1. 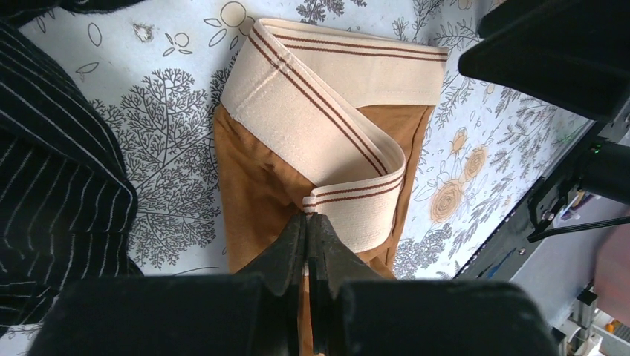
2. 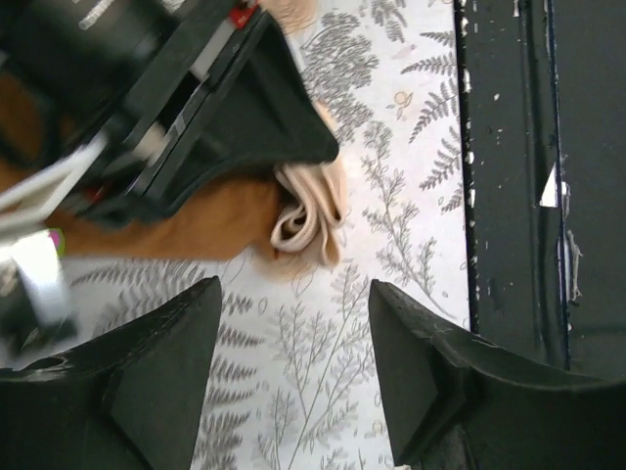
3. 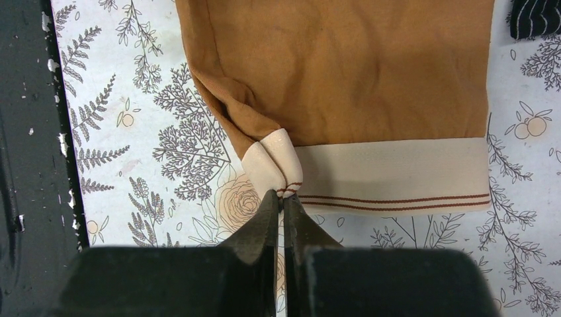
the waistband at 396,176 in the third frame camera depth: 15.9 cm.
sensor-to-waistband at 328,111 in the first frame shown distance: 14.4 cm.
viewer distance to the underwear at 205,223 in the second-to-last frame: 21.2 cm.
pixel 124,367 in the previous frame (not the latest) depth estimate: 7.2 cm.
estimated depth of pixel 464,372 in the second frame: 7.1 cm.
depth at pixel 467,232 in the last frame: 16.2 cm.
